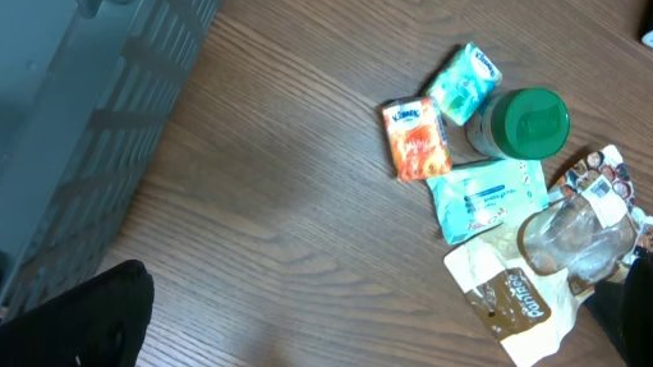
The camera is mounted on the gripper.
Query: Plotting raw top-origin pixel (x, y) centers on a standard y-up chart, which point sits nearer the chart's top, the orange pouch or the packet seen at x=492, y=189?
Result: the packet
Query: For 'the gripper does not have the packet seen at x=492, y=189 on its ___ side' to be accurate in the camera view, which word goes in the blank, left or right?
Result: left
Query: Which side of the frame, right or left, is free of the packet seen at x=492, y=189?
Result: left
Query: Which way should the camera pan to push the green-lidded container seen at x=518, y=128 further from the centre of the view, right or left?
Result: left
